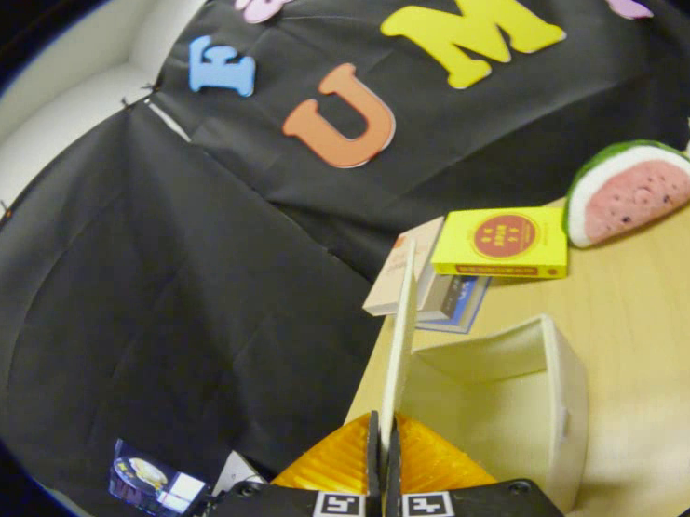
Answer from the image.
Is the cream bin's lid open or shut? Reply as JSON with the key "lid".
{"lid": "open"}
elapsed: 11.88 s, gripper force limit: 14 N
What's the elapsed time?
The elapsed time is 11.88 s.
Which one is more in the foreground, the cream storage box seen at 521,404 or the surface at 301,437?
Going with the cream storage box seen at 521,404.
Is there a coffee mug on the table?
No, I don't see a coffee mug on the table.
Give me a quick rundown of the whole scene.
A gripper with orange fingers is at a cream box on a light wood table, with a yellow box, some other boxes or books and a plush watermelon slice nearby. Black sheeting covers the background, with big colorful foam-style letters on it.
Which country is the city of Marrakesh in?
Marrakesh is in Morocco.
